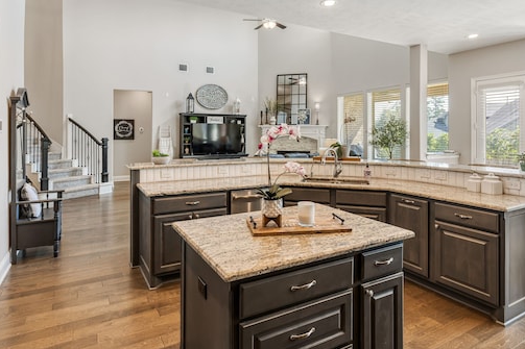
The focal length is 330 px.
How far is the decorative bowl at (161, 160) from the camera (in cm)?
352.5
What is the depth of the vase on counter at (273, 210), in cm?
179.6
